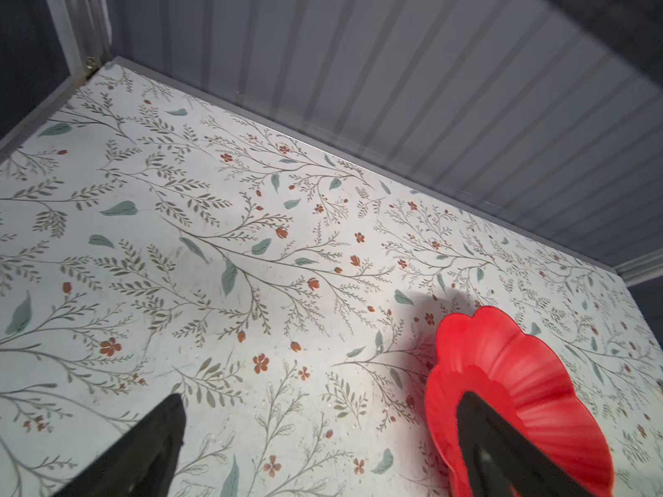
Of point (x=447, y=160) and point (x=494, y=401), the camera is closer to point (x=494, y=401).
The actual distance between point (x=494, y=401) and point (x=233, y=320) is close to 338 mm.
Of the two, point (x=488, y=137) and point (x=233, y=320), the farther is point (x=488, y=137).
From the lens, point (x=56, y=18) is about 339 mm away.
